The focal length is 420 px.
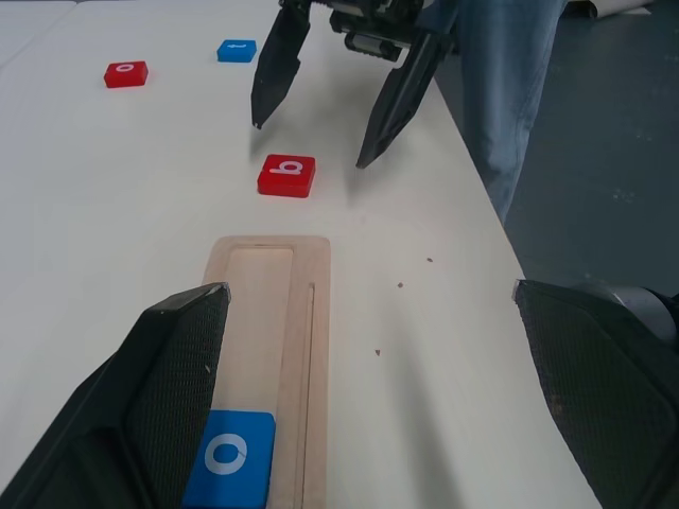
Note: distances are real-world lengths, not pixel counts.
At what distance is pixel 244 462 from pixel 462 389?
94 millimetres

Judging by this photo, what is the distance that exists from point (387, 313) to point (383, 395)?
44 mm

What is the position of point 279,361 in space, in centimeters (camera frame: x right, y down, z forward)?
(-2.7, 4.8, 18.9)

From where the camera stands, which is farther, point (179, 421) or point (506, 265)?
point (506, 265)

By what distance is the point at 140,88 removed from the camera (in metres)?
0.388

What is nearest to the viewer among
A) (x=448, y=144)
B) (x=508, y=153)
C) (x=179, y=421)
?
(x=179, y=421)

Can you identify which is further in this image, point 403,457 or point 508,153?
point 508,153

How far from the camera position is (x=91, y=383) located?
6.2 cm

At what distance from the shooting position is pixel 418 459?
0.160 metres

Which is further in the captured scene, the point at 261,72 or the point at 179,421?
the point at 261,72

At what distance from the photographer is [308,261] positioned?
233mm

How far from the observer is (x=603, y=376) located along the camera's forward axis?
7.2 centimetres

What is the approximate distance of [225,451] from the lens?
0.147m

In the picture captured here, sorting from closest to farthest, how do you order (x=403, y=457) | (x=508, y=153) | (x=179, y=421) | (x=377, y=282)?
(x=179, y=421), (x=403, y=457), (x=377, y=282), (x=508, y=153)

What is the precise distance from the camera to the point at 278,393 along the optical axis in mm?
177

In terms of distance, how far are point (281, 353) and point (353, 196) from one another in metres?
0.123

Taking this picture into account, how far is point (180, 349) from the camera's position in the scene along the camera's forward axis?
7.4 cm

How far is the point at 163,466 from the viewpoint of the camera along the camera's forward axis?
0.066 metres

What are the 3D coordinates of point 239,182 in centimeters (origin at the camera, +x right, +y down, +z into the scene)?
(-6.9, -5.0, 28.5)

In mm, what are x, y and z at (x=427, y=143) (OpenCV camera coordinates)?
(66, -85, 316)

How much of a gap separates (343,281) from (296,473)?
0.322 feet

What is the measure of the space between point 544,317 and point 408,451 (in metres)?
0.098

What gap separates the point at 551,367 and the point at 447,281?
13.7cm
